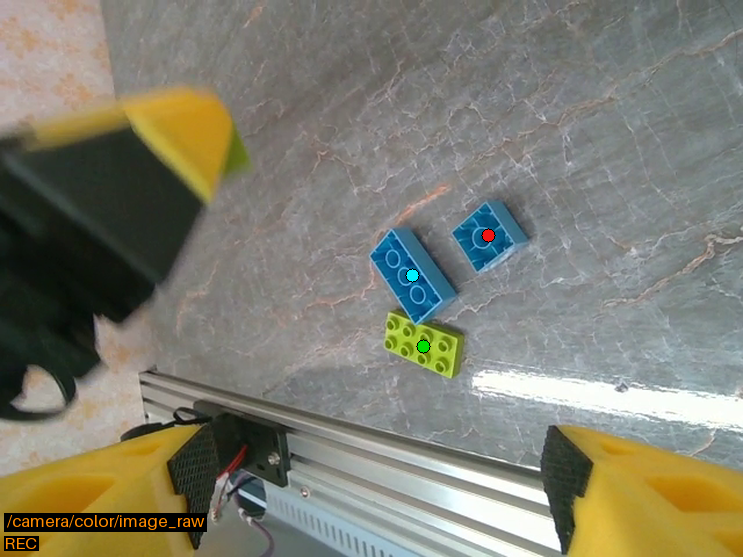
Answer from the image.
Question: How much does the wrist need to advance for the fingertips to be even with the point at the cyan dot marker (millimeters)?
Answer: 215 mm along the approach axis.

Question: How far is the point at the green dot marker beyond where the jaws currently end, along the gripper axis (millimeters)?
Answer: I'd say 208 mm.

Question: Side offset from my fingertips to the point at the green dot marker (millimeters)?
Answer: Approximately 34 mm to the right.

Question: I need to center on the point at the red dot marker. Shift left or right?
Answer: right

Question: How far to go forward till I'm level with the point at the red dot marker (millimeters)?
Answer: Roughly 195 mm.

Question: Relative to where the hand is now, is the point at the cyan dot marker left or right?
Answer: I'm going with right.

